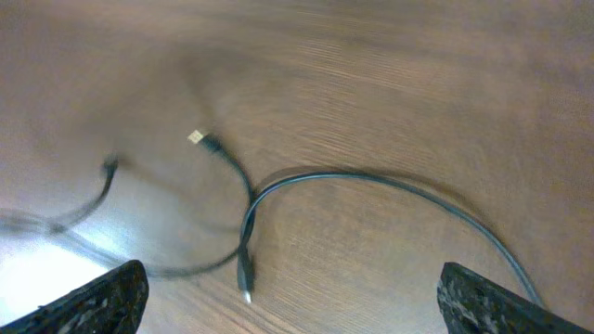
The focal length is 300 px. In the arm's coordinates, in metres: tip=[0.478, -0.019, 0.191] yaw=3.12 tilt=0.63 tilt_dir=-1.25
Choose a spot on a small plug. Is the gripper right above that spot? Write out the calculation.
Small plug: at (244, 261)
Where the gripper would land: (345, 236)
Offset right in the picture: about -0.101 m
Offset up in the picture: about -0.027 m
Picture right, in the arm's axes = (cos(yaw), sin(yaw)) = (cos(3.12), sin(3.12)) = (-1.000, 0.022)
Picture up, in the arm's axes = (-sin(yaw), cos(yaw)) = (-0.022, -1.000)
Move = offset right * picture right + offset up * picture up = -0.101 * (-1.000, 0.022) + (-0.027) * (-0.022, -1.000) = (0.102, 0.025) m
Target = tip + move = (0.478, -0.019) + (0.102, 0.025) = (0.580, 0.006) m
Distance to move = sqrt(0.102^2 + 0.025^2) = 0.105 m
Lined up (within 0.02 m)? 0.105 >= 0.02, so no
